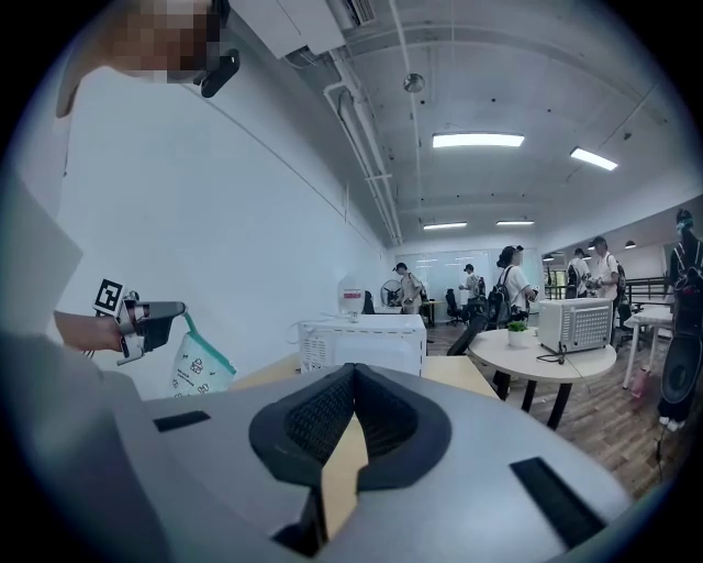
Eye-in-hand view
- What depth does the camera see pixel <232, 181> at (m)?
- around 0.72 metres
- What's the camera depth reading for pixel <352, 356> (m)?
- around 0.51 metres
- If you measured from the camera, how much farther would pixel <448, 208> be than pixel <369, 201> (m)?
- around 0.90 metres
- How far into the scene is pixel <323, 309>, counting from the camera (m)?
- around 1.62 metres
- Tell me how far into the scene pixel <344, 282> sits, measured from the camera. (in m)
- around 1.95 metres
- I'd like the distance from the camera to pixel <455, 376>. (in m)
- around 0.59 metres
